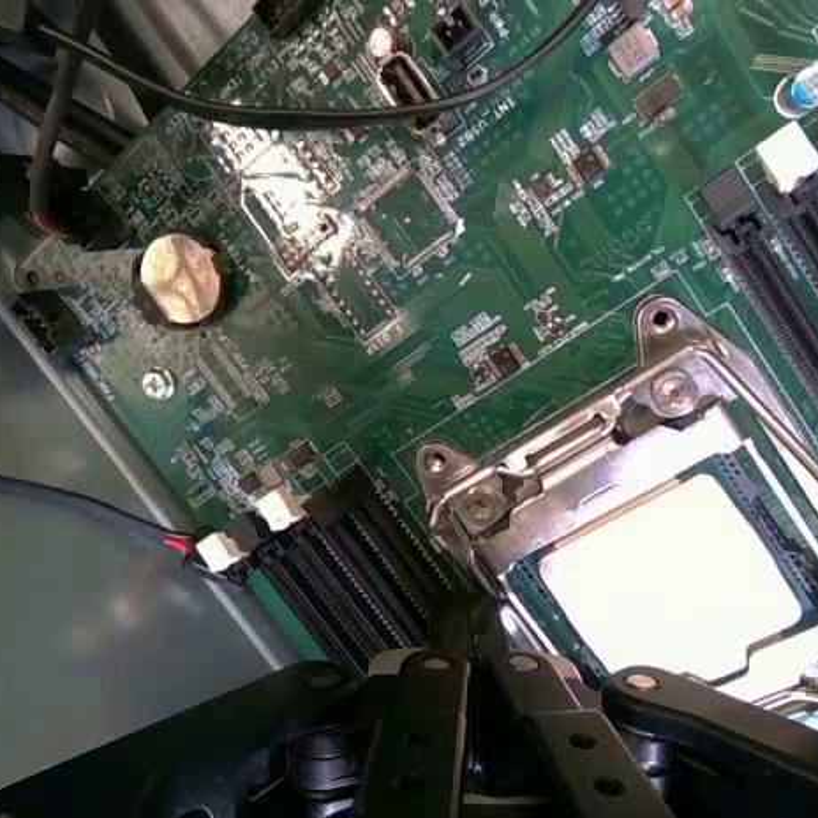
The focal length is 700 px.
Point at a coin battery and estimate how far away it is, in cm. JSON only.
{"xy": [182, 277], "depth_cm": 15.4}
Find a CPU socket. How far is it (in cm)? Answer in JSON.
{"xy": [693, 527], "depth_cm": 14.0}
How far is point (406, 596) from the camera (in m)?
0.167
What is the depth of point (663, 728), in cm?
9.7
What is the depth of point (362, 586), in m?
0.167
